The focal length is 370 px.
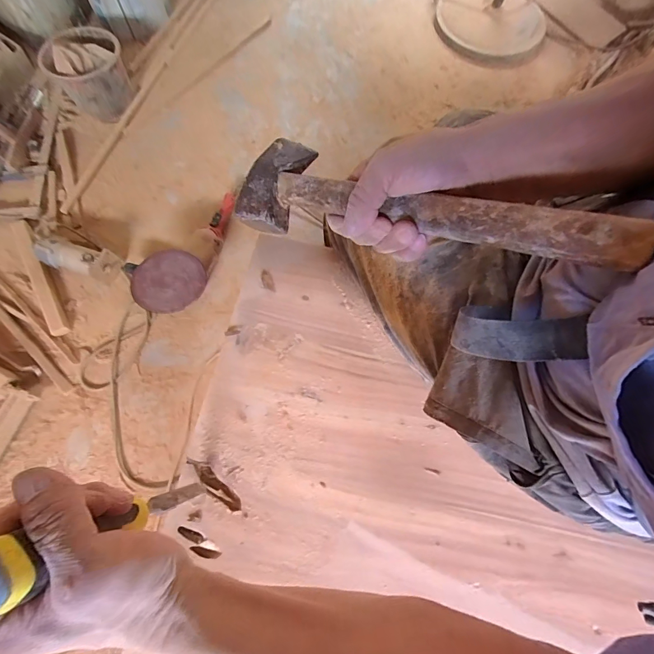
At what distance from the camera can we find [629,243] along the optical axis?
0.23 meters

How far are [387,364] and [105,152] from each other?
1.26 metres

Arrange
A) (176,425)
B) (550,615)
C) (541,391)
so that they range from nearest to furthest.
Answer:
(541,391)
(550,615)
(176,425)

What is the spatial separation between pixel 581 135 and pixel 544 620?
46.7cm

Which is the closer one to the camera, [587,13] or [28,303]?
[28,303]

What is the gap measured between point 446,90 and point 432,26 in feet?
1.32

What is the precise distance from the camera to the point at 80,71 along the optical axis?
109.4 centimetres

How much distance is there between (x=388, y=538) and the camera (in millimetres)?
406

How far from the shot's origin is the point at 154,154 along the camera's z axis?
124.3 cm

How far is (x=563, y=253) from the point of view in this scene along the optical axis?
0.25 m

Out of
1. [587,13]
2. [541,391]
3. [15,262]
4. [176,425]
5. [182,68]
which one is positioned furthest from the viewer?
[587,13]

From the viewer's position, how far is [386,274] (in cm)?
43.6

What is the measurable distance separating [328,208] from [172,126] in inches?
49.30

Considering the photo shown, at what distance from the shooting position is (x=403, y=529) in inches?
16.18

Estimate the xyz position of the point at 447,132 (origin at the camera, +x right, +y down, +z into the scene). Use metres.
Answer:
(0.093, -0.150, 0.285)

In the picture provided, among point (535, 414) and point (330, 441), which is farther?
point (330, 441)

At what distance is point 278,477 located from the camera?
424 millimetres

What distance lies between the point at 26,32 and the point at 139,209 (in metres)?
0.79

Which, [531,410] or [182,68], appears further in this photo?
[182,68]

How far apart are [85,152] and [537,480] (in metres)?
1.53

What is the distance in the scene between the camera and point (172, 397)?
0.95 metres

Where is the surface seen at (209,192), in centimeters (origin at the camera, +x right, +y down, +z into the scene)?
(-38.9, -44.3, 121.8)

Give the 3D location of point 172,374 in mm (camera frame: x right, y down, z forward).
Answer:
(-403, 124, 964)
